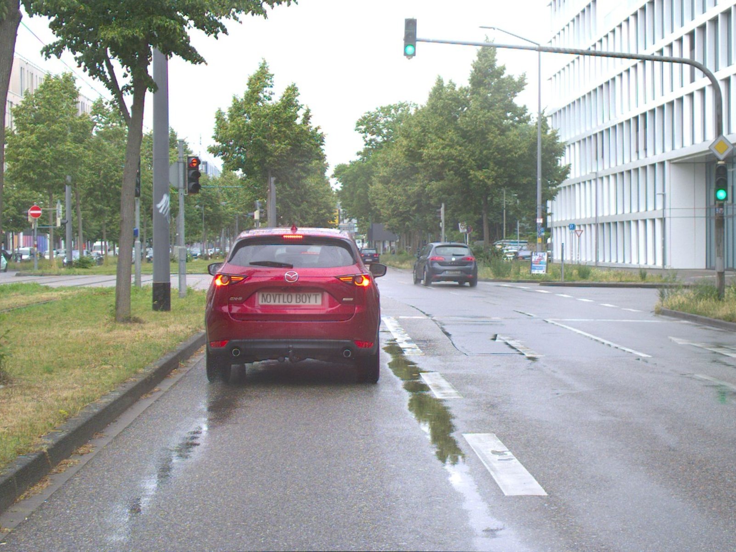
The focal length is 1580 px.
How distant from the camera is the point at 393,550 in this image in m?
7.74

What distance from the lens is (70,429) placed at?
1139cm

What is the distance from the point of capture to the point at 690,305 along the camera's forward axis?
34293 mm

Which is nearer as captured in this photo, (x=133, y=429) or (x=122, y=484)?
(x=122, y=484)

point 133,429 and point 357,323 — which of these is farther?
point 357,323

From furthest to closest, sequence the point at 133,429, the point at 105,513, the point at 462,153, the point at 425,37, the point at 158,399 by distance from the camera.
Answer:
the point at 462,153 > the point at 425,37 > the point at 158,399 > the point at 133,429 > the point at 105,513

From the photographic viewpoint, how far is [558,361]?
20106 millimetres

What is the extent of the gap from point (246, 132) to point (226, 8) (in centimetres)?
5633

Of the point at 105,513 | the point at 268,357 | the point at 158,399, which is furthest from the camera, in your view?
the point at 268,357

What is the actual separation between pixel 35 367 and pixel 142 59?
8.55 m

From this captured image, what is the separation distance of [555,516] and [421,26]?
26.1m

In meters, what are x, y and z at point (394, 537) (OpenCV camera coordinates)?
(0.13, 1.33, 8.06)

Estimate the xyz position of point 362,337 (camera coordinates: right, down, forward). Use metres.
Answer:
(-0.05, 0.62, 15.90)

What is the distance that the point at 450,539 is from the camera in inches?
316

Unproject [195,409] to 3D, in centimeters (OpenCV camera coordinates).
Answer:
(-155, 119, 1418)

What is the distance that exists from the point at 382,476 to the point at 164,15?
542 inches

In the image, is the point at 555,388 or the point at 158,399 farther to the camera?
the point at 555,388

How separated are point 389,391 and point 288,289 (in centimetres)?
144

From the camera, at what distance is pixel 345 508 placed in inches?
352

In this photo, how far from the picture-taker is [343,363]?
1637 centimetres

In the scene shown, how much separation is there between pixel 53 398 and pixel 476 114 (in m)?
66.5

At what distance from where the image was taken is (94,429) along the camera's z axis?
460 inches

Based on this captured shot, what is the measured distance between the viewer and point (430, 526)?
8.58 metres
